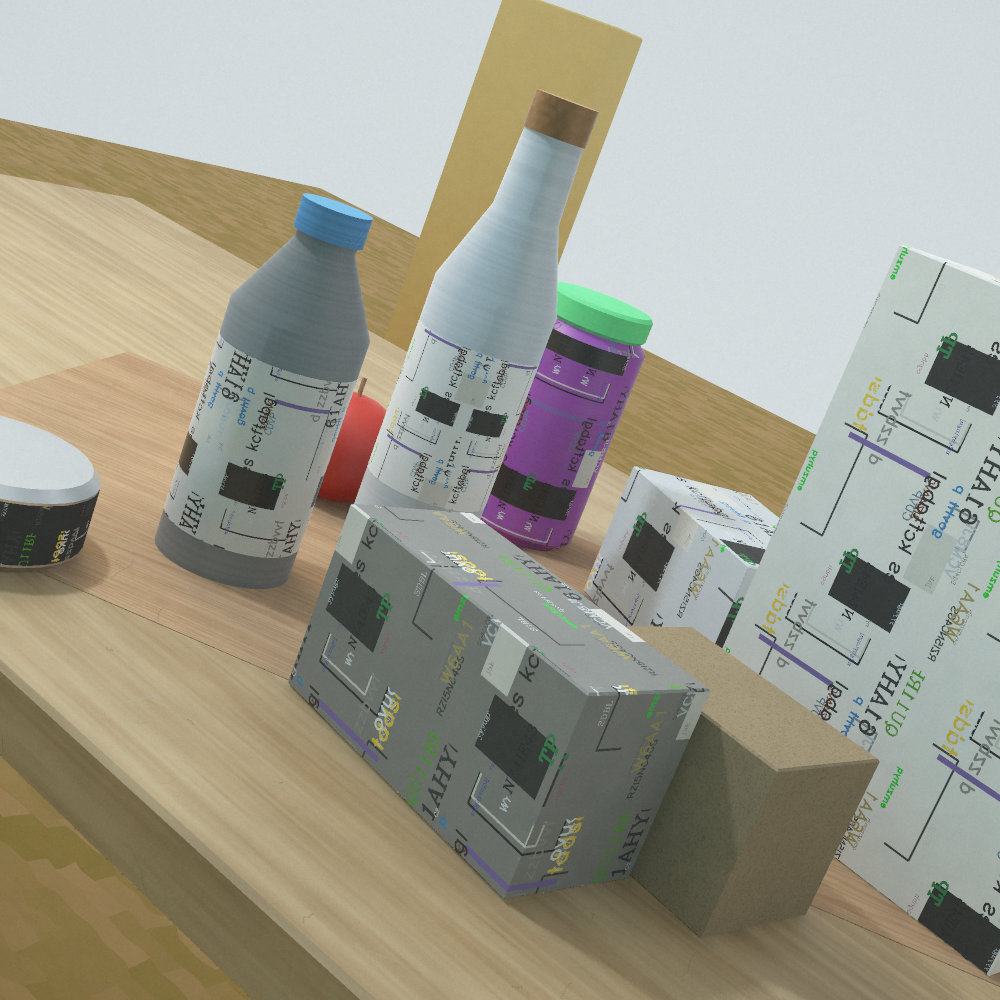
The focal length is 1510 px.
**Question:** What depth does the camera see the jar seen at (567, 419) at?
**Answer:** ~799 millimeters

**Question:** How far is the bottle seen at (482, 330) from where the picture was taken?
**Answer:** ~677 millimeters

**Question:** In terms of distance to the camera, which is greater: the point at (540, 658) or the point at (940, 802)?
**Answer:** The point at (940, 802)

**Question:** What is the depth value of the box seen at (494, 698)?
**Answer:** ~487 millimeters

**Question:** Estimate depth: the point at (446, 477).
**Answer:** ~697 millimeters

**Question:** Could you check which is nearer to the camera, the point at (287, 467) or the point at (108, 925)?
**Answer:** The point at (287, 467)

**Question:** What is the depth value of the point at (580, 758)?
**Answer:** ~470 millimeters

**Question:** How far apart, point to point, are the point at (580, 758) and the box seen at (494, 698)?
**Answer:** ~36 millimeters

